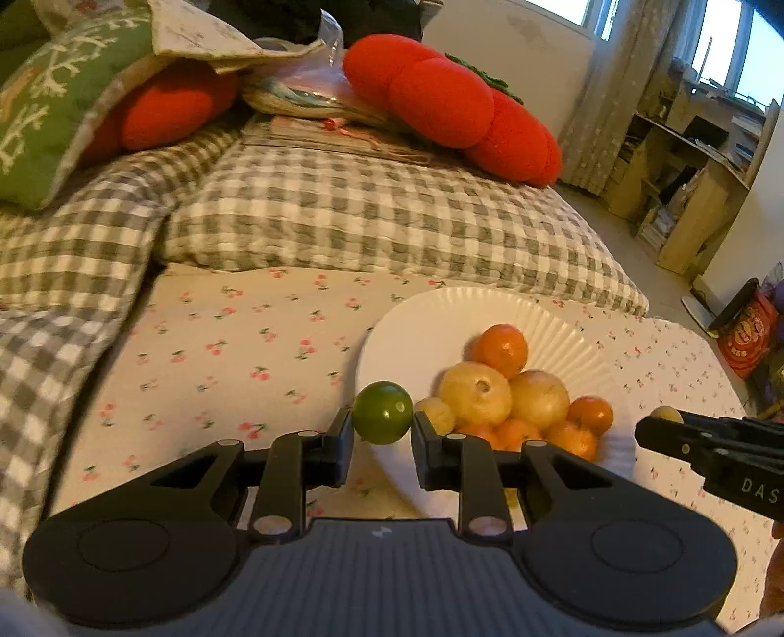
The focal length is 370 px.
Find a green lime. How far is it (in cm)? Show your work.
Position in the image: (382, 414)
Edge pixels: (382, 381), (382, 444)
Size in pixels = 444 - 381 = 63 px
Real size ≈ 2.6 cm
Distance from the camera = focal length * real size / size in pixels = 370 * 2.6 / 63 = 15.3 cm
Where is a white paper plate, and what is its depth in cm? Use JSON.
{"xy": [420, 337], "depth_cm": 26.5}
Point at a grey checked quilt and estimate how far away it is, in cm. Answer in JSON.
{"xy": [268, 207], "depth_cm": 30.6}
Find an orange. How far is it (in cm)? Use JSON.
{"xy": [502, 348], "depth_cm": 24.7}
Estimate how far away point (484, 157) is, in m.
0.408
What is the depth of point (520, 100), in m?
0.436
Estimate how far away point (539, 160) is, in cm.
41.7
